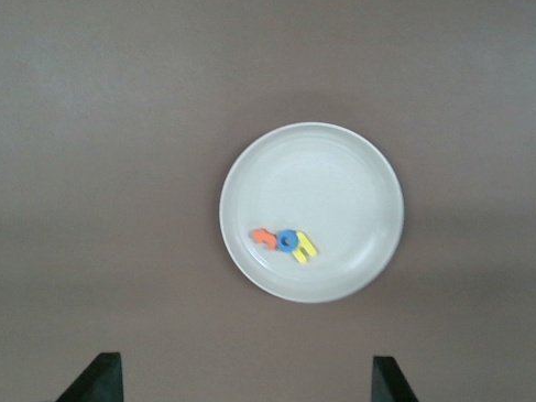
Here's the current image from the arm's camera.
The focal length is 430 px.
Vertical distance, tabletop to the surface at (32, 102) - 0.0 centimeters
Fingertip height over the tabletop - 32.4 centimeters
